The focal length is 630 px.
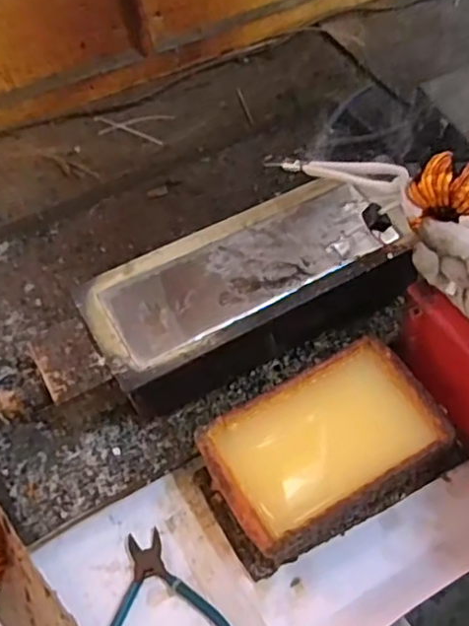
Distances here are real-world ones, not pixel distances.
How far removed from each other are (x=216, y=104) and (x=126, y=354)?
516 millimetres

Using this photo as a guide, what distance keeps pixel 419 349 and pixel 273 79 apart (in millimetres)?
586

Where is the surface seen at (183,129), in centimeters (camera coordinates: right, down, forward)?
(-6.7, -26.0, 93.1)

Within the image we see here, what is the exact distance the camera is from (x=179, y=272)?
2.134 ft

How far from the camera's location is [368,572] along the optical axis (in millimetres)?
524

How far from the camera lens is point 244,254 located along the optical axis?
2.146ft

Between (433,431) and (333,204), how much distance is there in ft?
0.935

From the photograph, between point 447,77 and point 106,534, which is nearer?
point 106,534

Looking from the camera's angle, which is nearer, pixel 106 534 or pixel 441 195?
pixel 441 195

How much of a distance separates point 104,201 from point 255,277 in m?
0.289

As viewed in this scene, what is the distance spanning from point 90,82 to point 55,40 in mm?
70

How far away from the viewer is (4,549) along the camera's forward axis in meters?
0.558

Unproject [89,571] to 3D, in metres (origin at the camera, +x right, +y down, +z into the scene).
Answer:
(-0.125, 0.227, 0.558)

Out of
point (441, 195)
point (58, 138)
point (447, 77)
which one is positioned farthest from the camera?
point (58, 138)

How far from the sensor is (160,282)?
645mm

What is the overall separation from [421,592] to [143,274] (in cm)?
39.8

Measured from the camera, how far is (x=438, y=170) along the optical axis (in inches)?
20.79

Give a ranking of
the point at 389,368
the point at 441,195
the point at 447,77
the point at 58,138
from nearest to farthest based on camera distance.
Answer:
1. the point at 441,195
2. the point at 389,368
3. the point at 447,77
4. the point at 58,138

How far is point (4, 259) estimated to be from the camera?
2.607ft

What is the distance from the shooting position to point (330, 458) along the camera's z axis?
0.536 meters

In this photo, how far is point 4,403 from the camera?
24.67 inches

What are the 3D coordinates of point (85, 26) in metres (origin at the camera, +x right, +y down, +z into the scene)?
(-0.200, -0.395, 0.933)

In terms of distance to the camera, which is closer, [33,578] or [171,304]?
[33,578]
